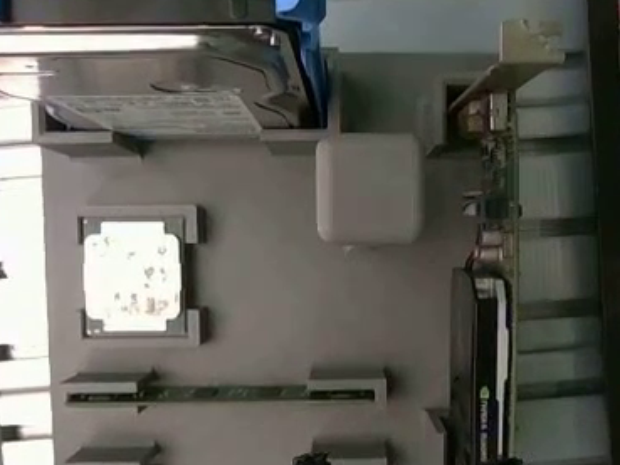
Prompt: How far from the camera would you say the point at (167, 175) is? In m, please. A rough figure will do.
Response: Its depth is about 0.32 metres.

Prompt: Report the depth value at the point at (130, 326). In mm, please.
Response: About 305 millimetres from the camera.

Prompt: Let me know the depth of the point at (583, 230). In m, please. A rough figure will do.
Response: Estimated at 0.31 metres.

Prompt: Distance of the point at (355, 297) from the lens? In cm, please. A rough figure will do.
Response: Somewhere near 31 centimetres.

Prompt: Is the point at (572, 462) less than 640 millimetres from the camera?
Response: yes

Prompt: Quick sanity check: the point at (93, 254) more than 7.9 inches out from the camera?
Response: yes

